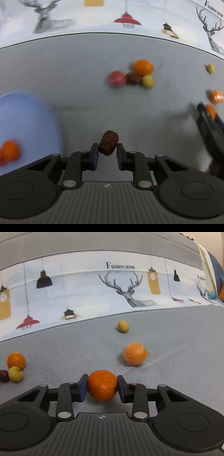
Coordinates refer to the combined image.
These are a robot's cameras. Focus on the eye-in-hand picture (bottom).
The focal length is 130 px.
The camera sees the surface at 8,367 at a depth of 0.176 m.
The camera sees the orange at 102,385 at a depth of 0.119 m.
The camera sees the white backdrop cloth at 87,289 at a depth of 0.429 m.
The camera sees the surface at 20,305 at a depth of 0.350 m.
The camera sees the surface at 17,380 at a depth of 0.164 m.
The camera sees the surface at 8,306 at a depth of 0.330 m.
